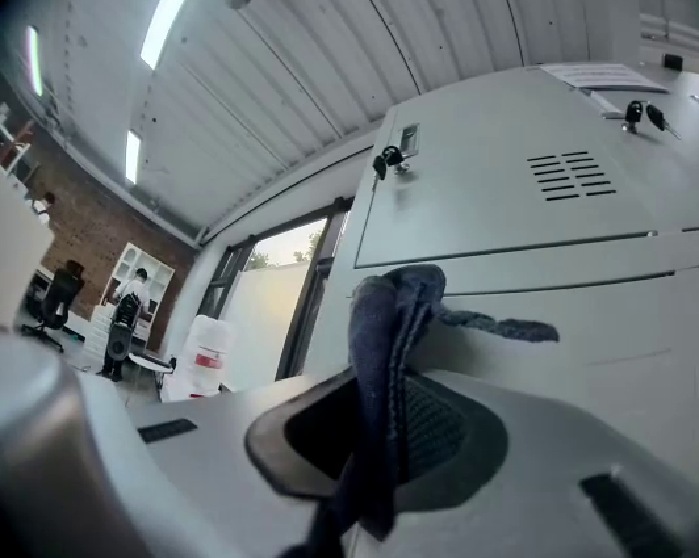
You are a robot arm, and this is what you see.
What distance is the spot at pixel [446, 175] from the camera at? Measure in inches. Roughly is fine. 7 in.
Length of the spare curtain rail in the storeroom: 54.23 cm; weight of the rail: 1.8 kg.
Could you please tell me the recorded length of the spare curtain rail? 54.23 cm
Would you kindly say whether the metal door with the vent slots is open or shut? The metal door is shut.
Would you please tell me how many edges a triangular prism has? Nine edges
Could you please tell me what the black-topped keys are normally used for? Locking and unlocking things
How far apart are the cloth seen at [392, 318] and the spot at pixel [446, 175] in real space, point to point? Measure in inches. Roughly is fine. 7 in.
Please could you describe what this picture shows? A wide-angle view of a room shows a dark blue piece of fabric close to the camera, a pale metal cabinet with keys in its locks, and people and chairs in the background near a brick wall.
I want to know how far the cloth seen at [392, 318] is from the camera. Measure in inches. Roughly is fine. 4 in.
